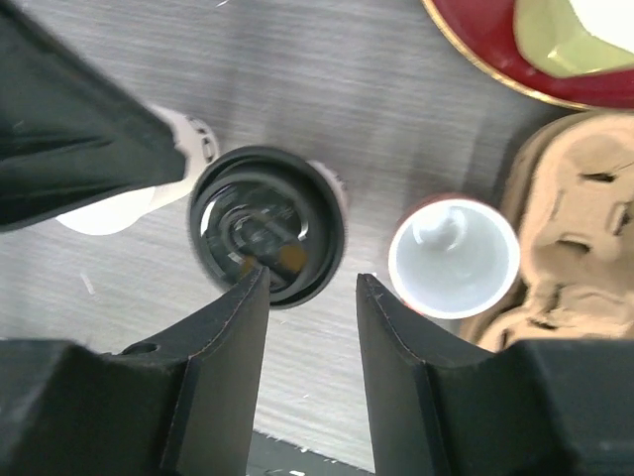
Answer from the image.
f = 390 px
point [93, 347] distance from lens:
40 centimetres
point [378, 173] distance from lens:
30 centimetres
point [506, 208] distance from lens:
23 centimetres
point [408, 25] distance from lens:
27 centimetres
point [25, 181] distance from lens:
13 centimetres
